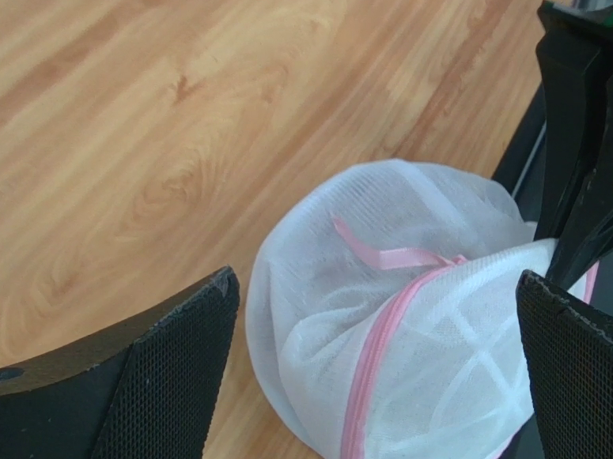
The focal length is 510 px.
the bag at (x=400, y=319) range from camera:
197 mm
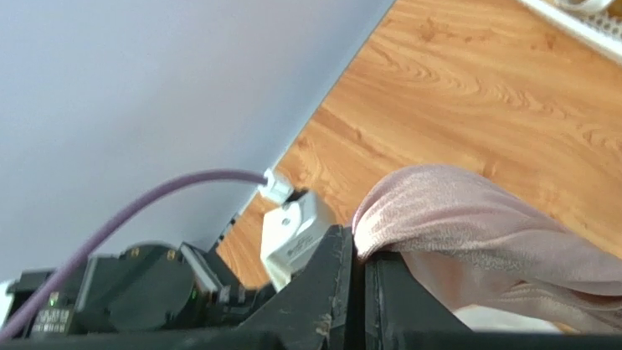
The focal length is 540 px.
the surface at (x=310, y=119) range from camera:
822 mm
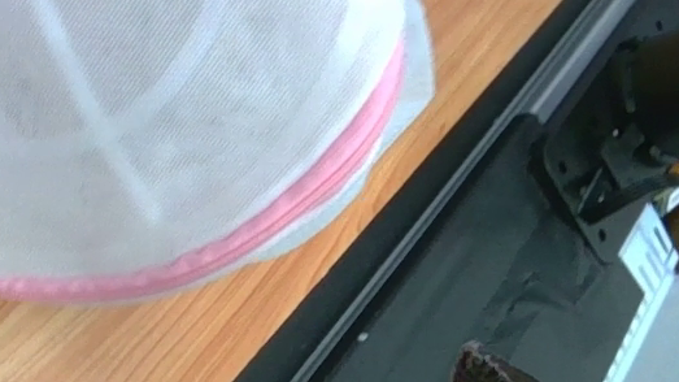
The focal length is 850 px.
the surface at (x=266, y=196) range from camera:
188 mm
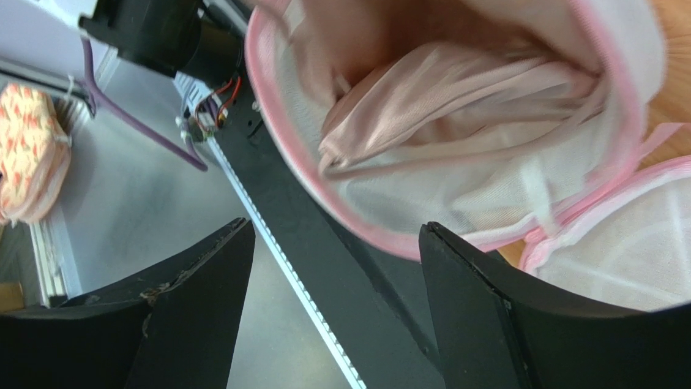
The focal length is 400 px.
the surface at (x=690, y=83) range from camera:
223 mm
